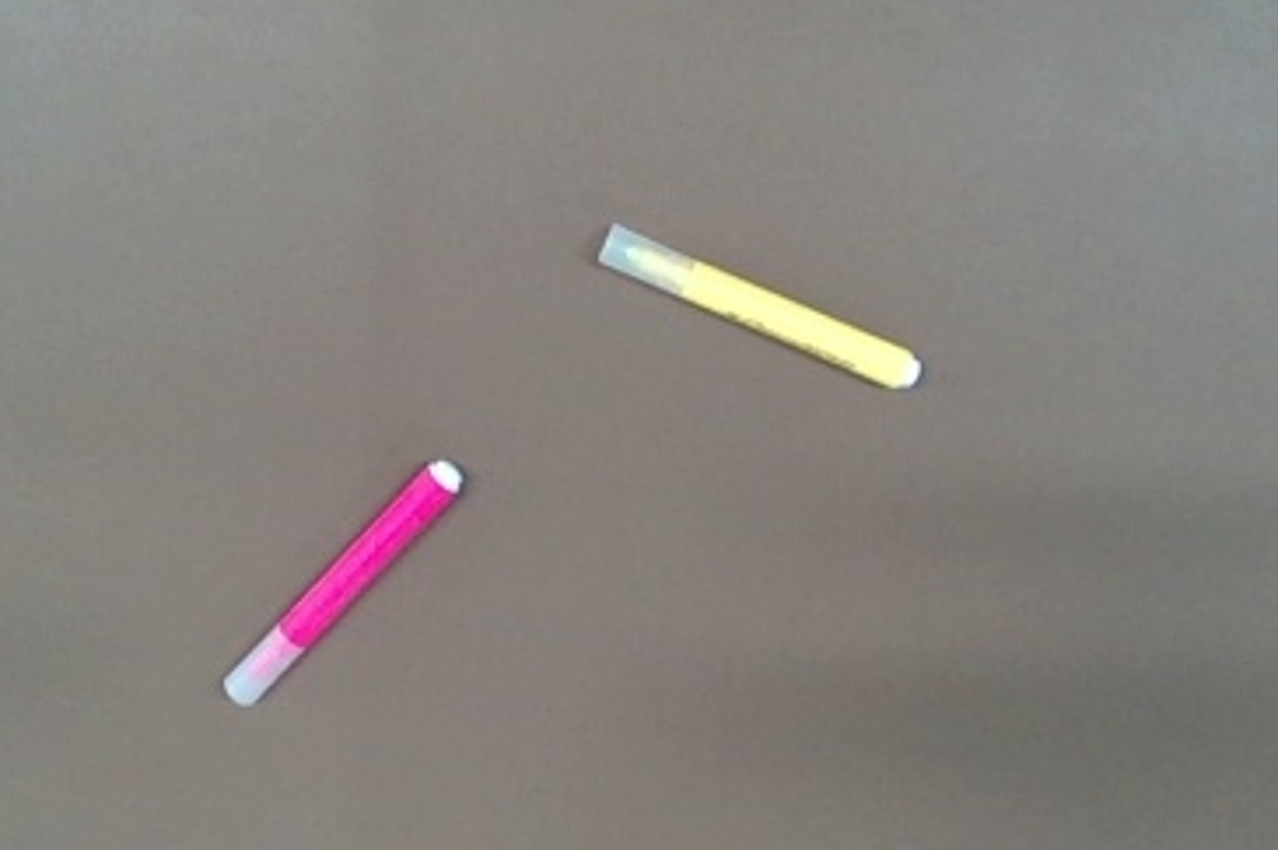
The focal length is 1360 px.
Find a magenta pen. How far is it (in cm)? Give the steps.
Pixel: (439, 480)
Opposite edges: (231, 697), (456, 466)
Size in the image = sqrt((456 - 231)^2 + (697 - 466)^2) = 322 px
Physical size ≈ 13.8 cm
Depth = focal length * physical size / size in the image = 1360 * 13.8 / 322 = 58.3 cm
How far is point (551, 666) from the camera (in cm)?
56.4
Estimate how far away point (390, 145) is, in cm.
51.8
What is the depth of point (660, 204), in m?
0.522
